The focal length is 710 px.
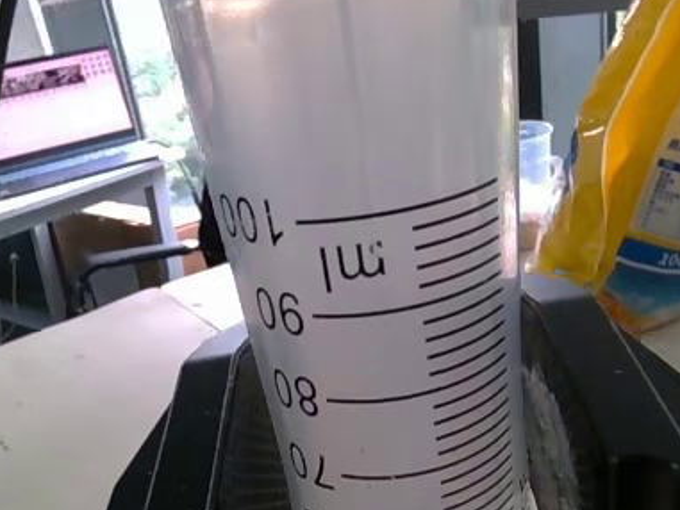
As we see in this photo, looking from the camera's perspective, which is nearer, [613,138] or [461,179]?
[461,179]

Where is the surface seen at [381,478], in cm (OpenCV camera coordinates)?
(0.4, 2.4, 7.5)

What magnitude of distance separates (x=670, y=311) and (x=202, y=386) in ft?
1.224

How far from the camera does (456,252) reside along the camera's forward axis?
0.069 metres

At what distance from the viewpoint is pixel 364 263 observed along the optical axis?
0.067 m

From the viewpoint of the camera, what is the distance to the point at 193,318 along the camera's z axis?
1.659ft

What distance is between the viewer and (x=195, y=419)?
69 millimetres

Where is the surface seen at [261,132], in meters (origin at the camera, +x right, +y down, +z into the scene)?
(-0.007, -0.011, 0.066)

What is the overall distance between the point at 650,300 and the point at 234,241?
35.9 centimetres

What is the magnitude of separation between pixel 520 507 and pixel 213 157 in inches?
2.21

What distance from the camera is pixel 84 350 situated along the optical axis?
467 millimetres

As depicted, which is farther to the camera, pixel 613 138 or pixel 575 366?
pixel 613 138

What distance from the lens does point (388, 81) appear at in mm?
64

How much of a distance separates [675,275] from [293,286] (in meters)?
0.352

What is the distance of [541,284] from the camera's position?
0.086 m

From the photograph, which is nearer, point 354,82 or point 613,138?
point 354,82

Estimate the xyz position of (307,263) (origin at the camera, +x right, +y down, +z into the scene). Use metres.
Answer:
(-0.003, 0.001, 0.068)

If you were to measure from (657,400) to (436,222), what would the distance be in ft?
0.085

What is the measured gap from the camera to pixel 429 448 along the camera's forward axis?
7.4 cm

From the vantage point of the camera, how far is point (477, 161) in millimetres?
68
